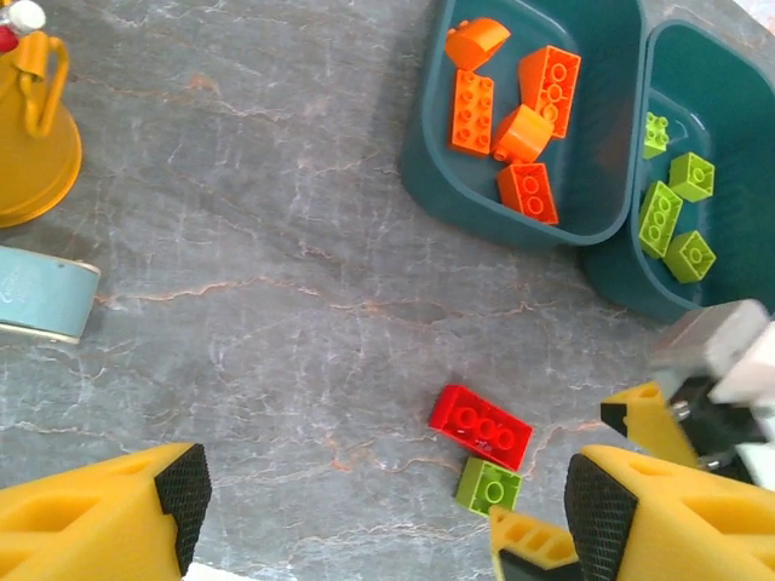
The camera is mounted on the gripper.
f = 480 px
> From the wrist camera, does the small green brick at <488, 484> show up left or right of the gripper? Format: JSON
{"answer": "right"}
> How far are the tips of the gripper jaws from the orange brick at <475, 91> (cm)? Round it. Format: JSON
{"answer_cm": 34}
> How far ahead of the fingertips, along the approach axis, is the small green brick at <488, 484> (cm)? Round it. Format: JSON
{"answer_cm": 15}
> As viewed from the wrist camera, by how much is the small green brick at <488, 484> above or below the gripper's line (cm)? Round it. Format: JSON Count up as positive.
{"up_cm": -17}
